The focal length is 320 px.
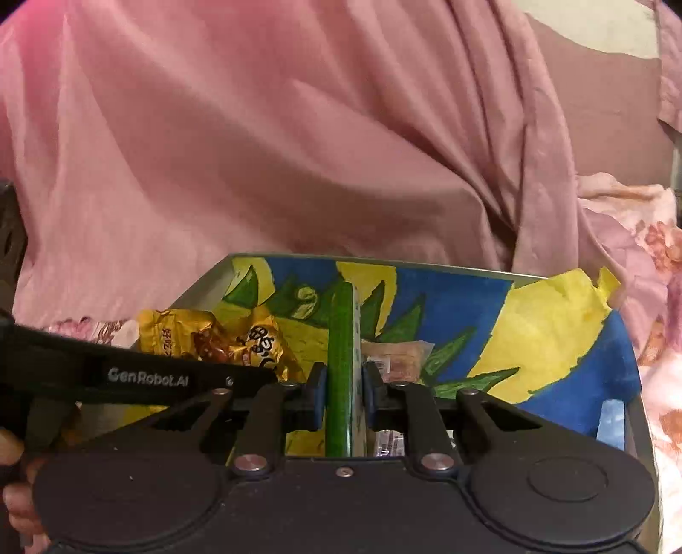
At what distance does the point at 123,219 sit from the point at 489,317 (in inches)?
18.26

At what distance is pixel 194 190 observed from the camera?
11.78 inches

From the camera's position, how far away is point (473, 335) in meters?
0.22

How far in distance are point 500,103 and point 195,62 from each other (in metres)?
0.24

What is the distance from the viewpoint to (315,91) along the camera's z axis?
0.25 m

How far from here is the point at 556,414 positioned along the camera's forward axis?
153 millimetres

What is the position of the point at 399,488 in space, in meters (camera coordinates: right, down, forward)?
(0.010, 0.035, 0.049)

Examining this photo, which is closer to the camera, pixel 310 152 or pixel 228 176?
pixel 310 152

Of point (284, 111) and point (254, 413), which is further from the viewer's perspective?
point (284, 111)

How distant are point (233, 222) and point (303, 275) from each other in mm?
104

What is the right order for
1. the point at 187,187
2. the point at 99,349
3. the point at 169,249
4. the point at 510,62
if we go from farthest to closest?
the point at 169,249, the point at 187,187, the point at 510,62, the point at 99,349

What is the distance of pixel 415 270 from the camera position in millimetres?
256

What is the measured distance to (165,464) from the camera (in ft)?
0.16

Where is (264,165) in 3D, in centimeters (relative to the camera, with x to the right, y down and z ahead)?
(-6.1, -9.9, 22.7)

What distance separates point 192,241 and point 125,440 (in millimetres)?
339

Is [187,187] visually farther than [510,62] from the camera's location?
Yes

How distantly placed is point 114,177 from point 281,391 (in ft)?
1.49

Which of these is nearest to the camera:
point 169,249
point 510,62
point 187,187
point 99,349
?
point 99,349

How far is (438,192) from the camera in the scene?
0.24 m

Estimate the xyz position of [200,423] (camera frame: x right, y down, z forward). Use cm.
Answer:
(-3.5, 3.2, 6.8)

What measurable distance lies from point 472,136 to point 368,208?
0.379ft

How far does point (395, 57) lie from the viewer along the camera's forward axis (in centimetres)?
20.6

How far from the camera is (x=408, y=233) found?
0.28 meters
